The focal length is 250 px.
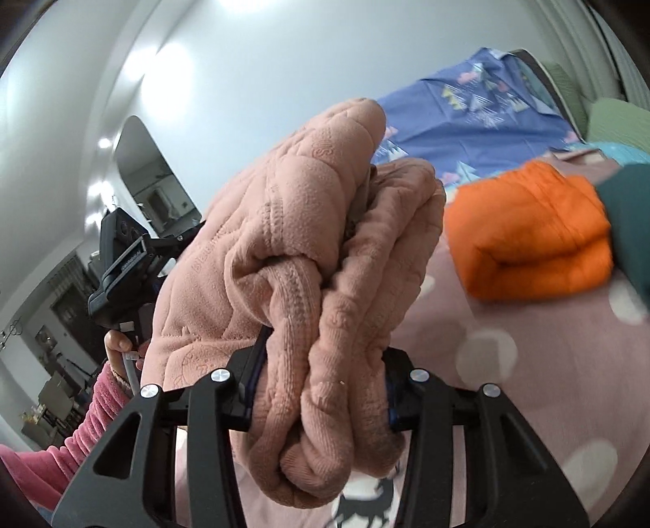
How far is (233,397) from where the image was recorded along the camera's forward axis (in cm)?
7.1

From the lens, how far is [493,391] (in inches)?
2.39

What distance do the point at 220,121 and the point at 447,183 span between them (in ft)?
4.53

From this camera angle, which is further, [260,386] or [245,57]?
[245,57]

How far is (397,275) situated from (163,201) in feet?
13.23

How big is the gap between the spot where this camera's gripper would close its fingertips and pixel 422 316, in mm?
225

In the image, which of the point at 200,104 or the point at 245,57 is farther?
the point at 200,104

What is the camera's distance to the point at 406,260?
0.364ft

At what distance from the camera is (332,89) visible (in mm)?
1003

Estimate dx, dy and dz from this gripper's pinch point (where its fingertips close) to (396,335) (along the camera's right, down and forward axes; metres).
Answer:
(0.096, 0.054, 0.182)

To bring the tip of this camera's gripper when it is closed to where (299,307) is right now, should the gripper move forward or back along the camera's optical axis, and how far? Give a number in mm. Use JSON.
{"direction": "back", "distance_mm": 48}

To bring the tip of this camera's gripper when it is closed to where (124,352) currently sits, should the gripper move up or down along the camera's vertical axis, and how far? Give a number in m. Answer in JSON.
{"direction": "down", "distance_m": 0.042}

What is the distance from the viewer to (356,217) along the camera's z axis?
10.6 centimetres

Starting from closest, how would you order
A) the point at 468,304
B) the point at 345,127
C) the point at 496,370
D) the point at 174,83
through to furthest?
the point at 345,127
the point at 496,370
the point at 468,304
the point at 174,83

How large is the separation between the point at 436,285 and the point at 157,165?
4.11 meters

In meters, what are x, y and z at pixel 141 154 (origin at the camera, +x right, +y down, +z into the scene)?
(-2.423, -1.501, 2.489)

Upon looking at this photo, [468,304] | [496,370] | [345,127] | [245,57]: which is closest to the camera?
[345,127]

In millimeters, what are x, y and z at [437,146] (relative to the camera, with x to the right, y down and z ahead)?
(447, -463, 820)

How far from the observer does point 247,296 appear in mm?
89

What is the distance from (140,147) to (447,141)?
10.991 ft

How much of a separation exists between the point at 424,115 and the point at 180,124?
1.66 m

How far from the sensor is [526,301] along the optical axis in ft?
0.71

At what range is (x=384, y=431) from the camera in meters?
0.07

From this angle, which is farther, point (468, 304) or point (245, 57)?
point (245, 57)

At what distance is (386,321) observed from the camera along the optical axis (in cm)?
9.6

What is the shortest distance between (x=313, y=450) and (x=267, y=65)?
5.013 ft

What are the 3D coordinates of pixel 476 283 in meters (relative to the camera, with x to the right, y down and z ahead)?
(0.178, 0.020, 0.252)
